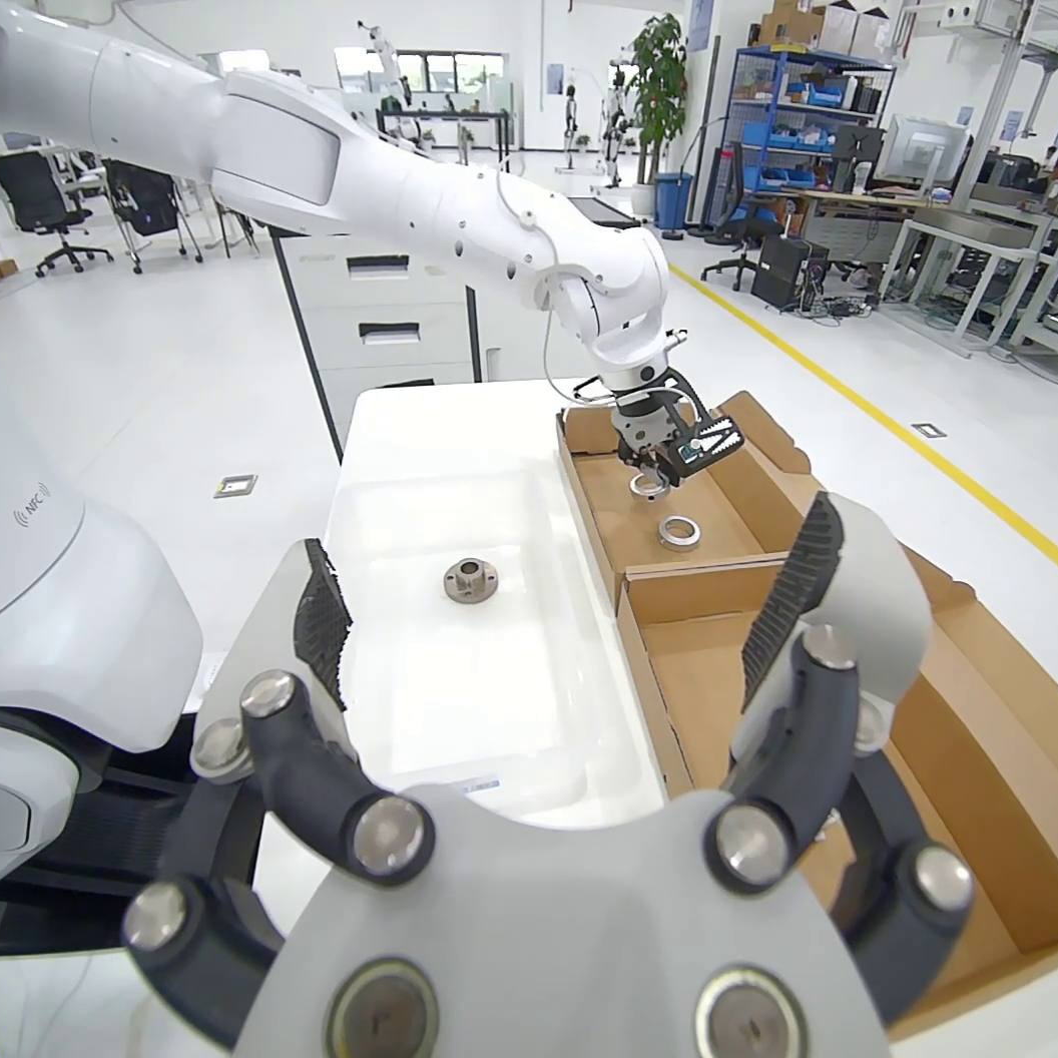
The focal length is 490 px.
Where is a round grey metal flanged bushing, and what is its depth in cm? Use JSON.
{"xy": [468, 582], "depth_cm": 48.7}
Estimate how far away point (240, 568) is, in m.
1.360
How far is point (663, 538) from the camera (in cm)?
56.5
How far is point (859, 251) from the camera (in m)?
3.653
